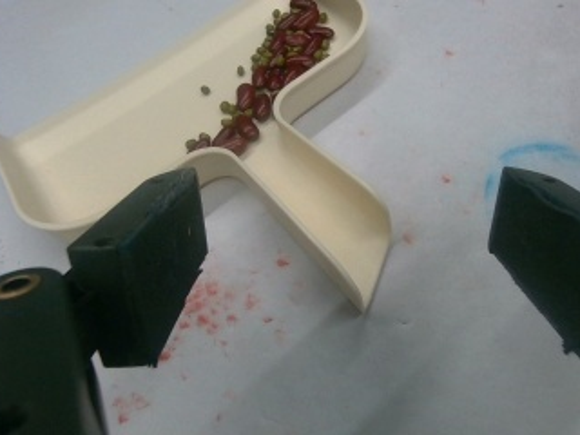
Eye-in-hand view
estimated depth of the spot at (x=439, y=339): 11.9 cm
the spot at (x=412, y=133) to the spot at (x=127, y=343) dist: 13.2 cm
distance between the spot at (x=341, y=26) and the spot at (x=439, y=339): 16.3 cm
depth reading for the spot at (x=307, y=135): 17.4 cm
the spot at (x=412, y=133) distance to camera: 16.1 cm
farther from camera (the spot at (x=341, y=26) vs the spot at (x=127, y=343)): The spot at (x=341, y=26)
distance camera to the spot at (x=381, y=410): 11.4 cm
